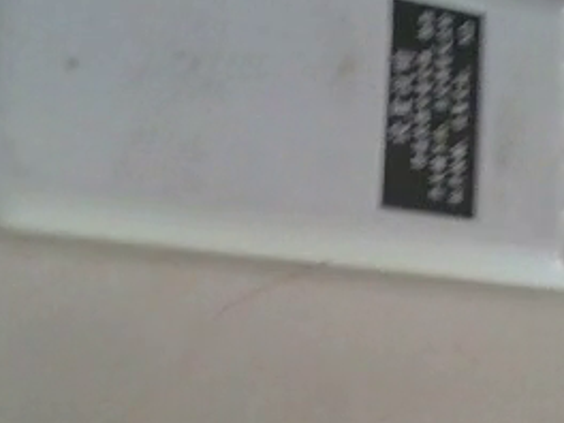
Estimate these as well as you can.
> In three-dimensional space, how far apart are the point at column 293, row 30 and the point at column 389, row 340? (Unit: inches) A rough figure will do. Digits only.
2
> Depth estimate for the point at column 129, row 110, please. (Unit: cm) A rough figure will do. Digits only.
13
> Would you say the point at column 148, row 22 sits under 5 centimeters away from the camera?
no
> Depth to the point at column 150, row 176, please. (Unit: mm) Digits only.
128
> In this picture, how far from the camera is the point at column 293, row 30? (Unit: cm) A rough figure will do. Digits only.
14
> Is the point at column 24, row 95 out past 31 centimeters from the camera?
no
